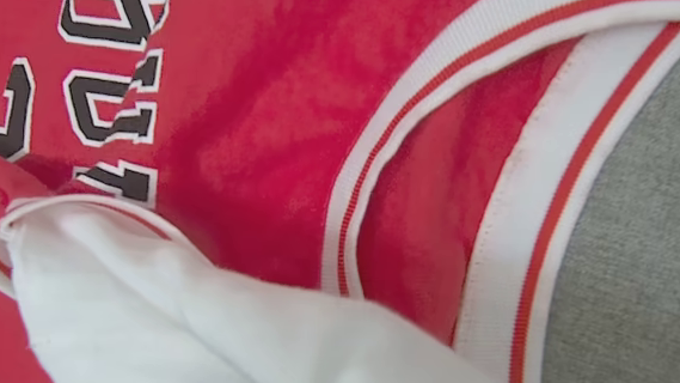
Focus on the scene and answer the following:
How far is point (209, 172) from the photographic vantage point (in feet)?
0.619

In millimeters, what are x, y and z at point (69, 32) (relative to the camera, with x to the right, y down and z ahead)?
(-97, -57, 214)

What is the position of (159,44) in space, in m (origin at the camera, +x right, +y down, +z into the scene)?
(-0.059, -0.048, 0.196)

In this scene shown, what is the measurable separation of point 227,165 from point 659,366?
132 mm

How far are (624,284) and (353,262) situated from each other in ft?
0.227

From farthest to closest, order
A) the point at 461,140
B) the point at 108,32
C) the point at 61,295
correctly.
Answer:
the point at 108,32 → the point at 461,140 → the point at 61,295

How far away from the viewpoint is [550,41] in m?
0.151

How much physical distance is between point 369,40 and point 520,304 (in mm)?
84

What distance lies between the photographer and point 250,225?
182 mm

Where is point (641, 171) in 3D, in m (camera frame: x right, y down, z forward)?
(0.074, -0.005, 0.145)

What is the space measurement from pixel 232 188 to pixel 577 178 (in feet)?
0.329

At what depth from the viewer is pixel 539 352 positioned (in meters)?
0.149

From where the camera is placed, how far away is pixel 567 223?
14.9cm

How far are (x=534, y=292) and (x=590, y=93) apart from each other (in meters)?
0.052

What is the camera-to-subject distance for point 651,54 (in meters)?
0.147

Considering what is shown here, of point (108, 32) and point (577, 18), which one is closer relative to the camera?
point (577, 18)

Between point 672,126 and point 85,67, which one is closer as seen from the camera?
point 672,126

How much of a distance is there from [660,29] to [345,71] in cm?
8.1

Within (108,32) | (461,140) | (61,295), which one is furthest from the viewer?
(108,32)

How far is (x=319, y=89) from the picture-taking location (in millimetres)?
176

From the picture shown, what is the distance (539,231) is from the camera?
151 mm

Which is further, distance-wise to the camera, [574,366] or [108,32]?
[108,32]

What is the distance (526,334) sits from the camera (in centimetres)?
15.0
